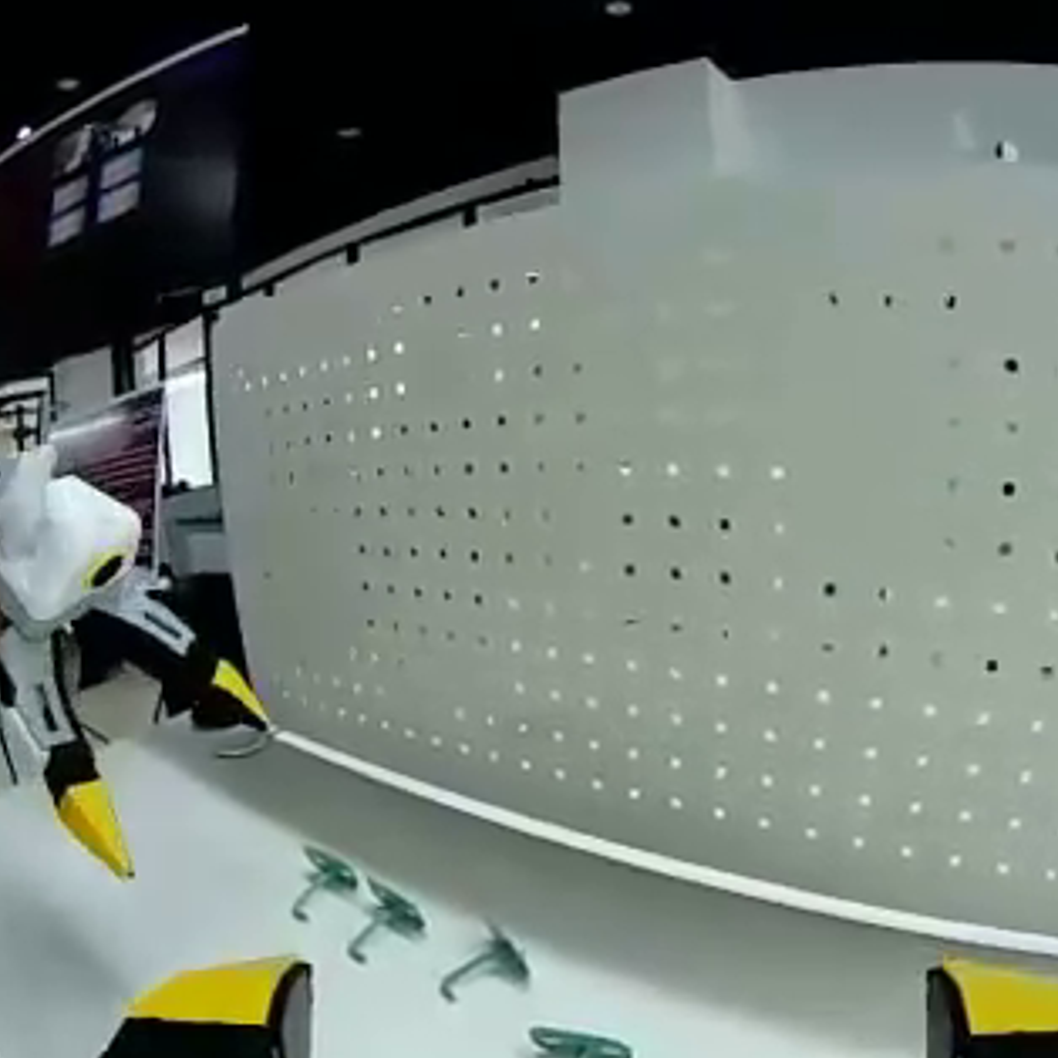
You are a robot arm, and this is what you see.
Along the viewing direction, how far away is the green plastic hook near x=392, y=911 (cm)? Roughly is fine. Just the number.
37
